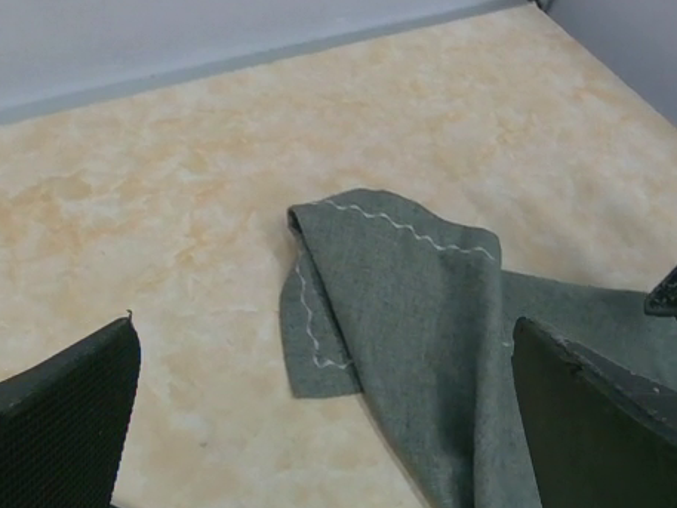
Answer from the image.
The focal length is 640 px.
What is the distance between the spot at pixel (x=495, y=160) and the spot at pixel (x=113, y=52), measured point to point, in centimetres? Straight line: 36.6 cm.
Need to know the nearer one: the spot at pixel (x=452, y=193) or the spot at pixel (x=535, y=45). The spot at pixel (x=452, y=193), I think.
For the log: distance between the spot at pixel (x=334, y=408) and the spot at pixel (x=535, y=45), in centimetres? Just about 55.3 cm.
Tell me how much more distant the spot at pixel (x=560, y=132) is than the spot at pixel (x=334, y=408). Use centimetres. 25.0 cm more distance.
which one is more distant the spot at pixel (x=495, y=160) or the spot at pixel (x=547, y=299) The spot at pixel (x=495, y=160) is further away.
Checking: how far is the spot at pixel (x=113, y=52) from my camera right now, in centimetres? It's about 54.7 cm away.
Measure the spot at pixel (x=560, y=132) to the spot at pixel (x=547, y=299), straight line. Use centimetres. That's roughly 23.0 cm.
